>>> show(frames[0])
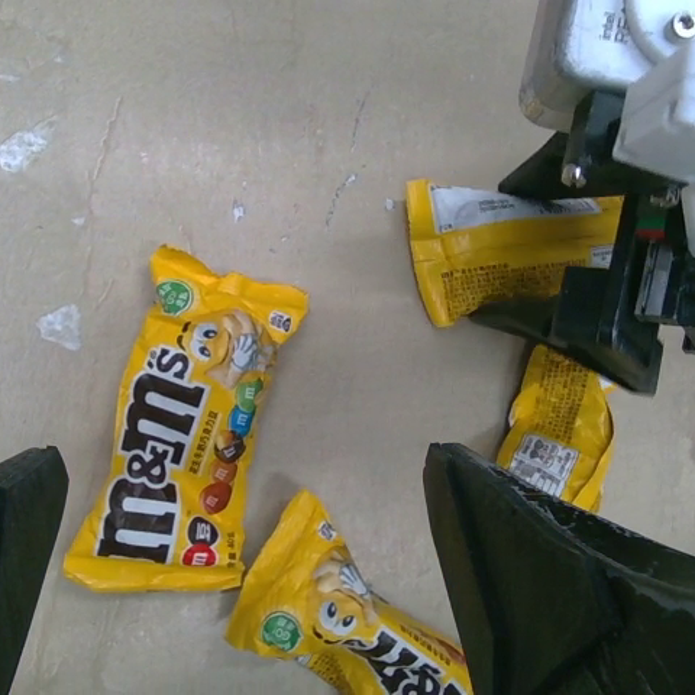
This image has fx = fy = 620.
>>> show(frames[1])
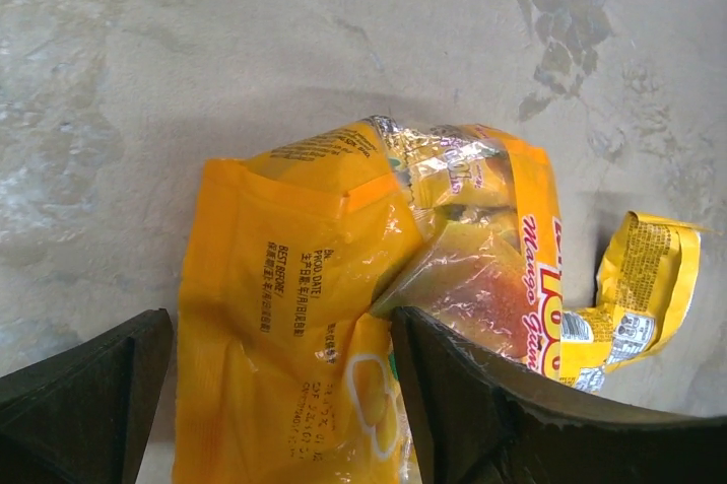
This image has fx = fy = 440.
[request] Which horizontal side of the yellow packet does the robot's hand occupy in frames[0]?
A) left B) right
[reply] B
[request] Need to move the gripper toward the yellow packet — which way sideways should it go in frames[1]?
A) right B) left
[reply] A
